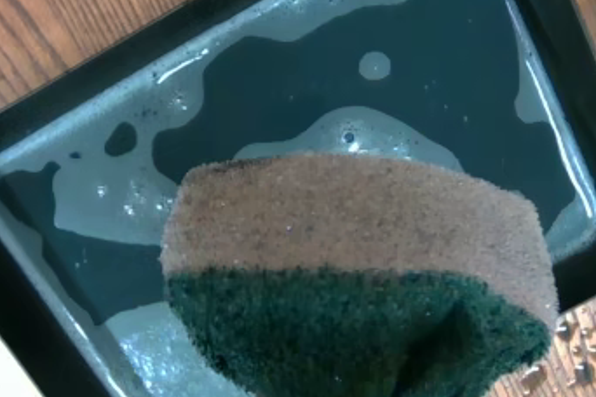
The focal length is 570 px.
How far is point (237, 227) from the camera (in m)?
0.072
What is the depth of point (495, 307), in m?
0.074
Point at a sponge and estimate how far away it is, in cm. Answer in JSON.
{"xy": [359, 286], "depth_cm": 6.8}
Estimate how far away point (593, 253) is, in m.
0.270
